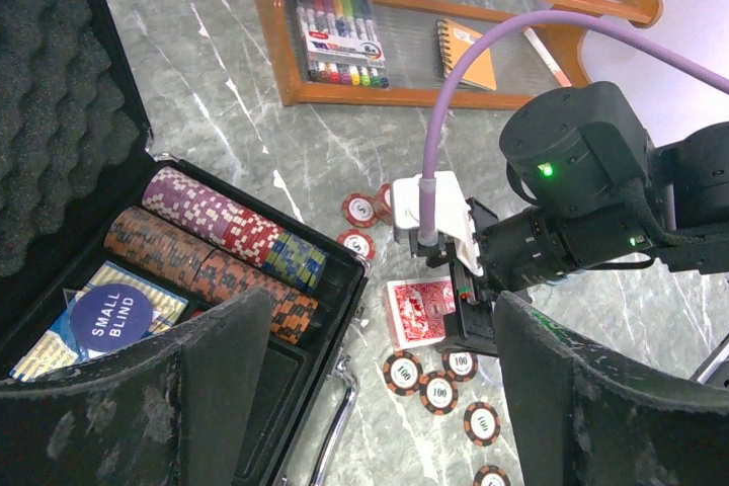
Looking down the gripper's axis, the fingertips are behind the red-backed card deck at <419, 298> by 5.8 inches.
From the hand's current position, the red-backed card deck at <419, 298> is to the right.
